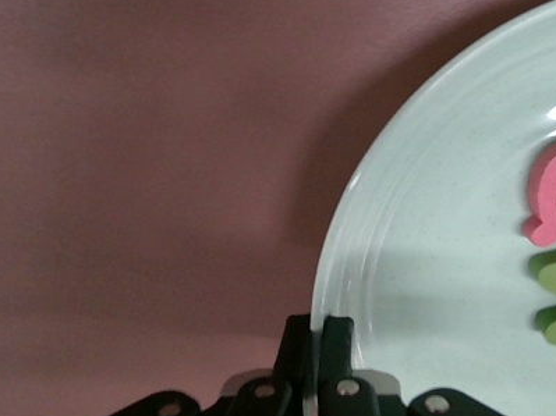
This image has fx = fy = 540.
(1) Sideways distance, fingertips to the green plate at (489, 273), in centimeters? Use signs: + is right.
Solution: 5.4
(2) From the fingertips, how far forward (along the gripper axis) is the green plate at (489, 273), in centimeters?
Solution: 0.9
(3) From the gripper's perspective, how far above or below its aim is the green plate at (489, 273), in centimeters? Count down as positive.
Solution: -2.0
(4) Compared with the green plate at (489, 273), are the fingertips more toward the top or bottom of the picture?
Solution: bottom
